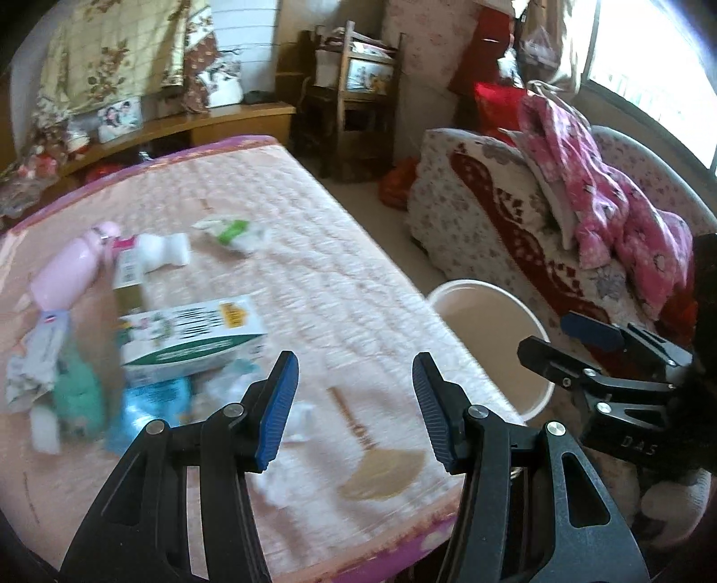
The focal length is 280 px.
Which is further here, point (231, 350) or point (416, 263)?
point (416, 263)

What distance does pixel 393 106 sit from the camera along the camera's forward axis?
1.259m

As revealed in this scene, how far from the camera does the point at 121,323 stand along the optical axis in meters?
0.163

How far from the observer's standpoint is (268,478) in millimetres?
164

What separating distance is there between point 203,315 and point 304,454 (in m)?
0.133

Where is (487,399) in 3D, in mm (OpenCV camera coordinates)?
(127, 100, 229)

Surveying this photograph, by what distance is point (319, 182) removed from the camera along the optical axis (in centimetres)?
141.2

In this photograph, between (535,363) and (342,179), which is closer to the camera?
(535,363)

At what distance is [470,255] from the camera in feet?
2.710

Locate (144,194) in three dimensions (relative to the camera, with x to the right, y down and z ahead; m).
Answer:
(-0.404, -0.191, 0.400)

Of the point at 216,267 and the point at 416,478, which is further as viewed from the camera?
the point at 216,267

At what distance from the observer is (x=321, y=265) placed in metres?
0.321

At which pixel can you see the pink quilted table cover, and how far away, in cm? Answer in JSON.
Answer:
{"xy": [314, 251], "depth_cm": 33.6}

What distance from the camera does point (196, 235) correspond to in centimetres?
33.3

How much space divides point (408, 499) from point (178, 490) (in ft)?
0.580

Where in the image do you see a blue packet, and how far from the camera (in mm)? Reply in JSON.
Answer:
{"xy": [153, 399], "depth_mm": 168}

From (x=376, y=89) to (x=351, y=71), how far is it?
187 mm

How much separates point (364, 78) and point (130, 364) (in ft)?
4.943

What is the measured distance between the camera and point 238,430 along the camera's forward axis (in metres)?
0.069
